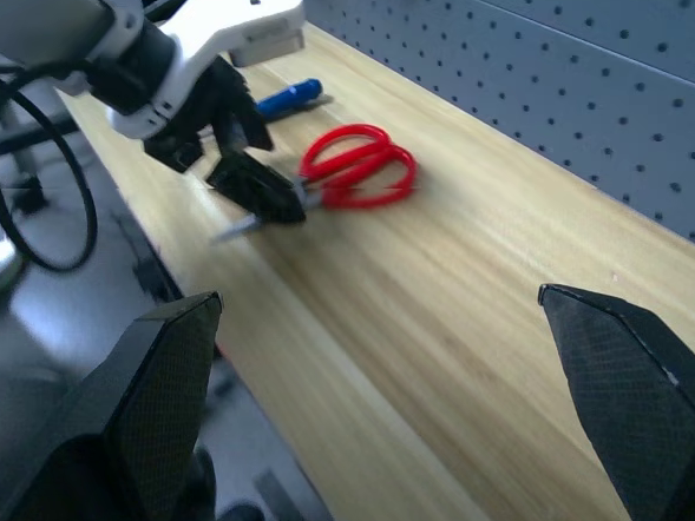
1. Say the depth of the spot at pixel (152, 112).
244 mm
2. How far is the spot at pixel (439, 362) from me, looking through this camera?
259 mm
3. So how far away from us is the spot at pixel (194, 406) in this picture?
86 mm
4. Which object lies further away from the lens, the spot at pixel (636, 316) or the spot at pixel (316, 473)?
The spot at pixel (316, 473)
